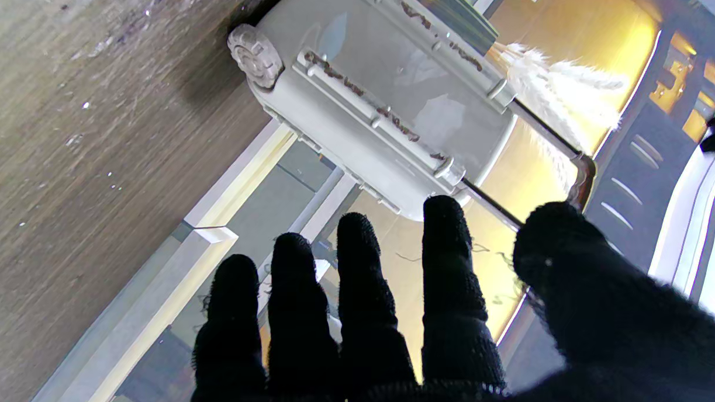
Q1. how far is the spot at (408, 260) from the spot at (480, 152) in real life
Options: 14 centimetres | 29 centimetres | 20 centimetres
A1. 29 centimetres

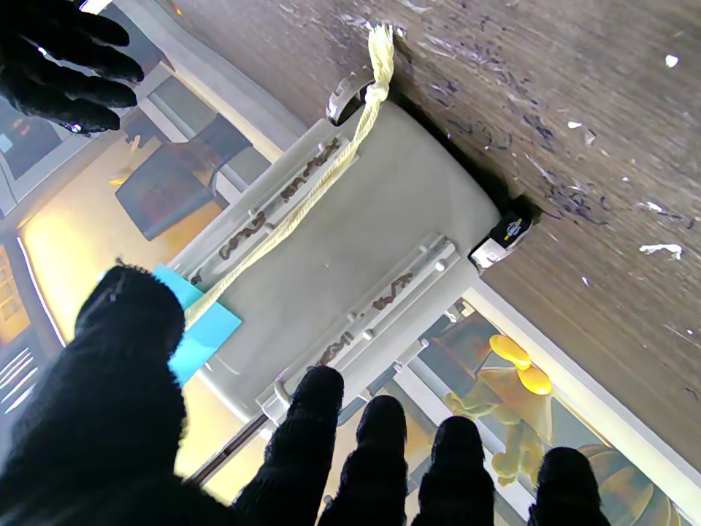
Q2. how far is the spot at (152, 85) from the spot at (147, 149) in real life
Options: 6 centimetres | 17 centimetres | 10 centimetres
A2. 17 centimetres

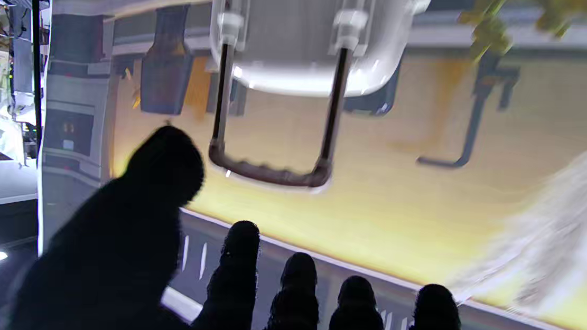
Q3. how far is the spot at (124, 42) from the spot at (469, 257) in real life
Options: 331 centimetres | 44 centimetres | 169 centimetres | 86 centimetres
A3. 86 centimetres

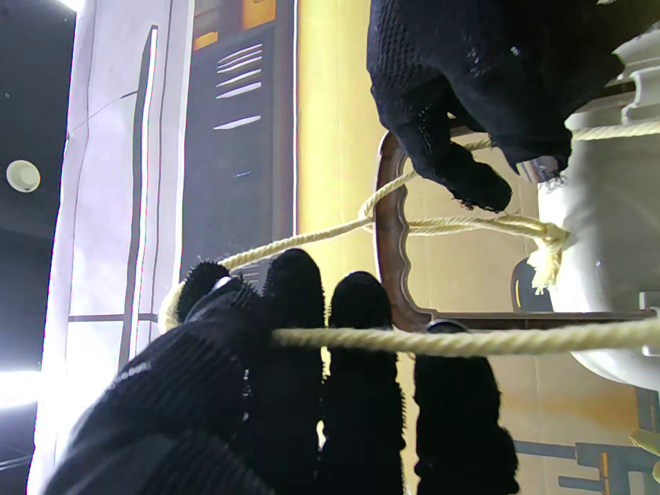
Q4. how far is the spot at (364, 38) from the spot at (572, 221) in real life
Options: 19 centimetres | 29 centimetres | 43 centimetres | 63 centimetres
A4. 43 centimetres

